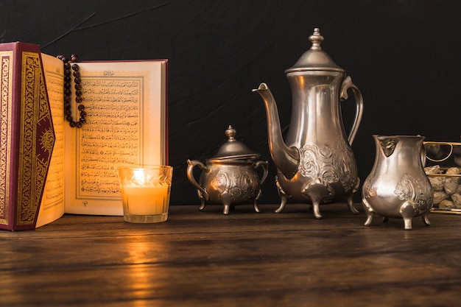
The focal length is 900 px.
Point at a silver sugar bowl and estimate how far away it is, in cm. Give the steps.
Position in the image: (230, 175)
Edge pixels: (196, 188), (266, 161)
Span in pixels = √((266 − 196)² + (188 − 161)²) = 75 px
Actual span ≈ 10.7 cm
Distance = focal length × actual span ÷ span in pixels = 900 × 10.7 ÷ 75 = 128.4 cm
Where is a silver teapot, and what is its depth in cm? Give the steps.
Position in the image: (315, 132)
Edge pixels: (314, 31), (318, 218)
Span in pixels = √((318 − 314)² + (218 − 31)²) = 187 px
Actual span ≈ 26.0 cm
Distance = focal length × actual span ÷ span in pixels = 900 × 26.0 ÷ 187 = 125.1 cm
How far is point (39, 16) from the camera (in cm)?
137.9
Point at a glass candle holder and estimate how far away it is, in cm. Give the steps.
Position in the image: (145, 193)
Edge pixels: (143, 222), (147, 166)
Span in pixels = √((147 − 143)² + (222 − 166)²) = 56 px
Actual span ≈ 7.6 cm
Distance = focal length × actual span ÷ span in pixels = 900 × 7.6 ÷ 56 = 122.1 cm
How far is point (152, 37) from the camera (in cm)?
140.0
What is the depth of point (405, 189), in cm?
115.0
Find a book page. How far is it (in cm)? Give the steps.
Position in the image: (58, 149)
Edge pixels: (52, 220), (55, 58)
Span in pixels = √((55 − 52)² + (220 − 58)²) = 162 px
Actual span ≈ 21.9 cm
Distance = focal length × actual span ÷ span in pixels = 900 × 21.9 ÷ 162 = 121.7 cm
